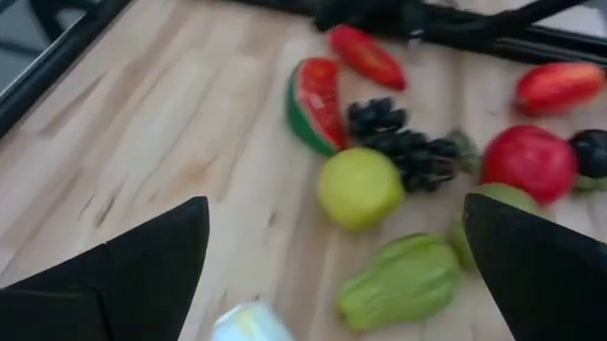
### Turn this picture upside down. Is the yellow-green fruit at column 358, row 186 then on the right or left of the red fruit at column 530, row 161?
Right

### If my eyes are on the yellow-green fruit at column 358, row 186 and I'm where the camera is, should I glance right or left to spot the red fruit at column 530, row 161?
Right

